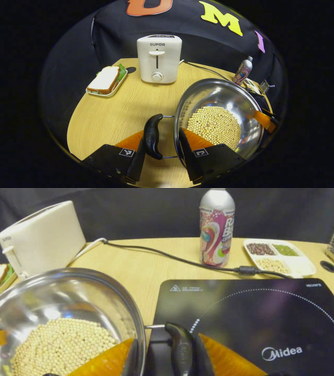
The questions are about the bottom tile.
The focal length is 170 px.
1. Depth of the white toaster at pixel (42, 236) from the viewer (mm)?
From the lens, the white toaster at pixel (42, 236) is about 281 millimeters away.
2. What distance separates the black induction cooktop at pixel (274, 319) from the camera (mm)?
The camera is separated from the black induction cooktop at pixel (274, 319) by 171 millimeters.
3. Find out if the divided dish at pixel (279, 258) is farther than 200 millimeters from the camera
yes
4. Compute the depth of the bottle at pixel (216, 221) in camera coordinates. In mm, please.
The range from the camera to the bottle at pixel (216, 221) is 277 millimeters.
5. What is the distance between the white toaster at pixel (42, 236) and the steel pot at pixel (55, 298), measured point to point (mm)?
The steel pot at pixel (55, 298) lies at a distance from the white toaster at pixel (42, 236) of about 173 millimeters.
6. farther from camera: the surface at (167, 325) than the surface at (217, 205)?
no
